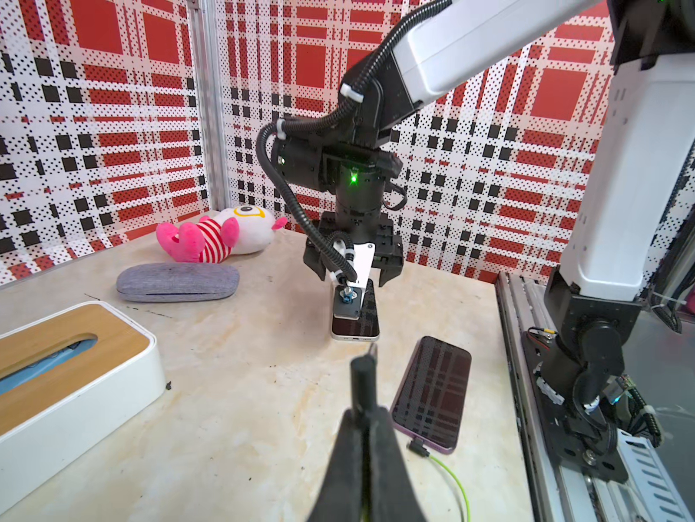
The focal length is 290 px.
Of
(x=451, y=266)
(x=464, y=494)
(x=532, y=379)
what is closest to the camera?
(x=464, y=494)

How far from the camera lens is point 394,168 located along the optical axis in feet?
1.059

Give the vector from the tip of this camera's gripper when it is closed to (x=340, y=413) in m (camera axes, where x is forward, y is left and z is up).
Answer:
(0.224, 0.012, -0.105)

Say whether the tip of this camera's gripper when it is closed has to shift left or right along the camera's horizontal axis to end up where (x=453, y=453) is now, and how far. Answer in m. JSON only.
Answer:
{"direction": "right", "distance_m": 0.103}

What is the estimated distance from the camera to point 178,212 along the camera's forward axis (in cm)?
72.9

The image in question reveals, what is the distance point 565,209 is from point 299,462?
615mm

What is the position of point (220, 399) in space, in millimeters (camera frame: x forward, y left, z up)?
(323, 134, -138)

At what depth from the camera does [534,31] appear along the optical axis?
0.779 feet

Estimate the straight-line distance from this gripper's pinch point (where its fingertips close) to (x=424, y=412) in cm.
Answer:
26.3

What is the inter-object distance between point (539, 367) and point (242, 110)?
76.8 cm

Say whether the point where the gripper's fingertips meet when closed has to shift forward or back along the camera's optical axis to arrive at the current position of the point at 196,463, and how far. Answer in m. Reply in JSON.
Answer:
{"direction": "forward", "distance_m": 0.173}

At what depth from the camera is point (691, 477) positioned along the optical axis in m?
0.281

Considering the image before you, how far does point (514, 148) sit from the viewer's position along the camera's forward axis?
0.547m

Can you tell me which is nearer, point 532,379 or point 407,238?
point 532,379

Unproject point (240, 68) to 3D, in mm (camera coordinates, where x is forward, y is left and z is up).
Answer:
(675, 240, 408)

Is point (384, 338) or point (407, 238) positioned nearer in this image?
point (384, 338)

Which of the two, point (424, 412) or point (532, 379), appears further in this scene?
point (532, 379)

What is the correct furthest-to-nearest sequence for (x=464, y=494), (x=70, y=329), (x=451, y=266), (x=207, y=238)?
(x=451, y=266)
(x=207, y=238)
(x=70, y=329)
(x=464, y=494)

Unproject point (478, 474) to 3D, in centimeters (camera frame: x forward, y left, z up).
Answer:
(27.4, -12.6, -19.1)

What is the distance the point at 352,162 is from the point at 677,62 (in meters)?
0.268

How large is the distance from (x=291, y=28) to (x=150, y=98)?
31.3 cm

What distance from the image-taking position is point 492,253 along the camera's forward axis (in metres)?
0.634

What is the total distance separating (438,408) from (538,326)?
27.4 cm

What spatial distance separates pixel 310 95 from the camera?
0.643 metres

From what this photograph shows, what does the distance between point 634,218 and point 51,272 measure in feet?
2.501

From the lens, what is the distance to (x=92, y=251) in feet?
1.898

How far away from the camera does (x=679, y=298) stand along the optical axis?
521 mm
